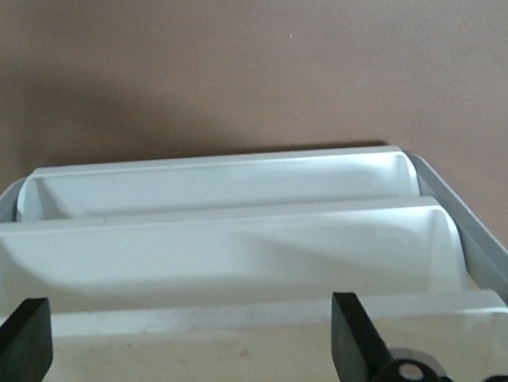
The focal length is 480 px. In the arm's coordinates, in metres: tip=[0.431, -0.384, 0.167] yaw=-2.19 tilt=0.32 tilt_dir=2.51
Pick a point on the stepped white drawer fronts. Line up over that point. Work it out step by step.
Stepped white drawer fronts: at (197, 343)
Where the gripper would land: (208, 117)
Error right in the image ~ -0.001 m
Error up in the image ~ -0.038 m
Image right, in the arm's axes = (cos(yaw), sin(yaw)) = (cos(-2.19), sin(-2.19)) = (-0.580, -0.814)
Image up, in the arm's axes = (-sin(yaw), cos(yaw)) = (0.814, -0.580)
Move = error right * image right + error up * image up = -0.001 * (-0.580, -0.814) + (-0.038) * (0.814, -0.580) = (-0.030, 0.023) m
New position = tip + move = (0.431, -0.384) + (-0.030, 0.023) = (0.401, -0.361) m
Distance to move = sqrt((-0.030)**2 + 0.023**2) = 0.038 m
Lined up to begin with (within 0.02 m)? 0.038 >= 0.02, so no
